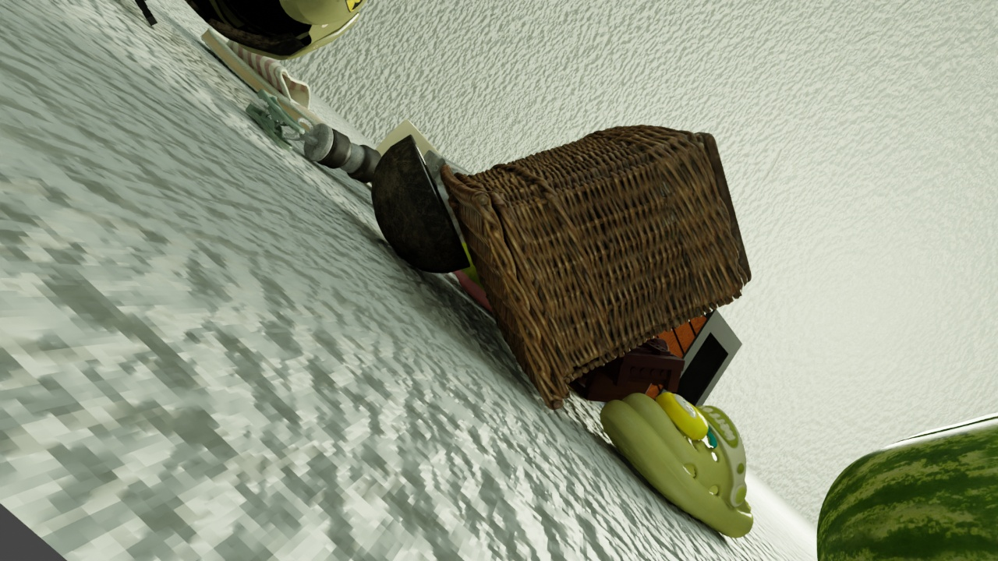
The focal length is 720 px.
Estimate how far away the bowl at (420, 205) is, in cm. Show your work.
Edge pixels: (391, 146), (455, 271)
Actual size ≈ 12.0 cm
Apparent size = √((455 − 391)² + (271 − 146)²) = 140 px
Depth = focal length × actual size / apparent size = 720 × 12.0 / 140 = 61.7 cm
